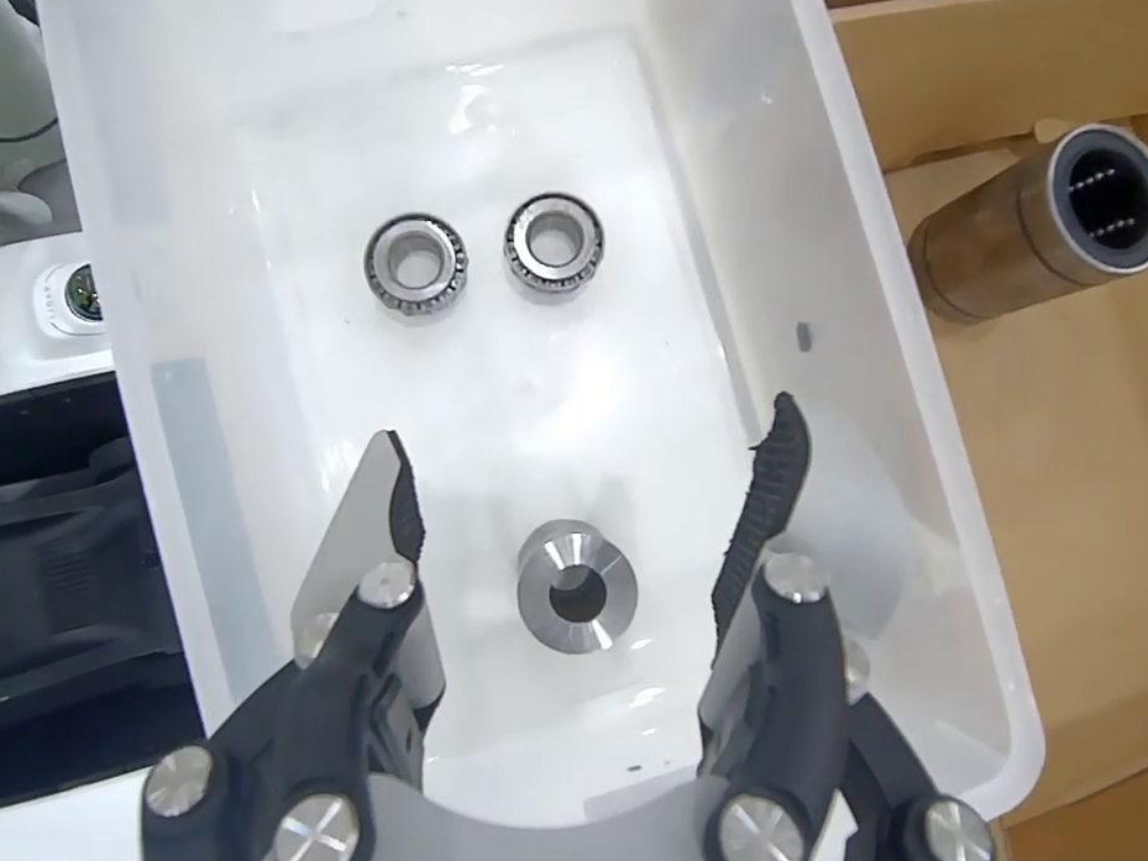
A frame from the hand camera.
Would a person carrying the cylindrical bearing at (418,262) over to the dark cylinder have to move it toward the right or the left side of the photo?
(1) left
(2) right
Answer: 2
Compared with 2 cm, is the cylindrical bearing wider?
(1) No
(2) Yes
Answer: 2
